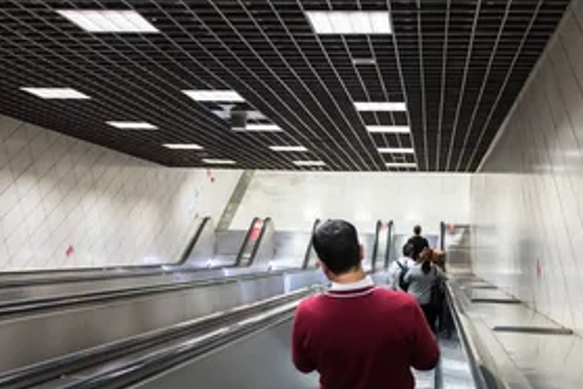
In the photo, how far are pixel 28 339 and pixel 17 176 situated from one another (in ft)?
24.8

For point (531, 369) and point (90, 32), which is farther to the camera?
point (90, 32)

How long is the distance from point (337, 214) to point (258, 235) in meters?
3.16

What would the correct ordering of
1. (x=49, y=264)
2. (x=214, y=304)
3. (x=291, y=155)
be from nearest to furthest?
(x=214, y=304) → (x=49, y=264) → (x=291, y=155)

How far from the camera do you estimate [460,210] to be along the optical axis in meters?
20.6

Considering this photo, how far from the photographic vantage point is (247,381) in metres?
3.84

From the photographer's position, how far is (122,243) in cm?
1581

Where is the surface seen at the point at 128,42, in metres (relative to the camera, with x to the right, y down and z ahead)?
(-1.57, -1.46, 6.80)

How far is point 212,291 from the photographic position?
8264mm

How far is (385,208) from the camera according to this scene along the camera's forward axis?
67.6 ft

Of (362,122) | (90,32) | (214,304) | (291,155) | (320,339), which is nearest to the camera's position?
(320,339)

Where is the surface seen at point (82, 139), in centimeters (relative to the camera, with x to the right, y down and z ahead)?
(-421, -108, 1407)

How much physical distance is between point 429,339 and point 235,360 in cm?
138

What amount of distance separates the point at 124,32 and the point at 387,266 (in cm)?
1117

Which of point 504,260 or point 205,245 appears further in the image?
point 205,245

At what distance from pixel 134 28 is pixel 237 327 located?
3590mm

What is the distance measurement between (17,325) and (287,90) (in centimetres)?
469

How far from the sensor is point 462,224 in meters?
19.6

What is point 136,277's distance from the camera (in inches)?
434

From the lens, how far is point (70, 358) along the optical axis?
8.17 ft

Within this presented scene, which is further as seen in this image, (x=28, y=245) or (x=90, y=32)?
(x=28, y=245)

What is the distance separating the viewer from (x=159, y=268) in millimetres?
13724

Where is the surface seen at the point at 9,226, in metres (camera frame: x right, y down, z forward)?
(-4.75, 0.60, 11.71)
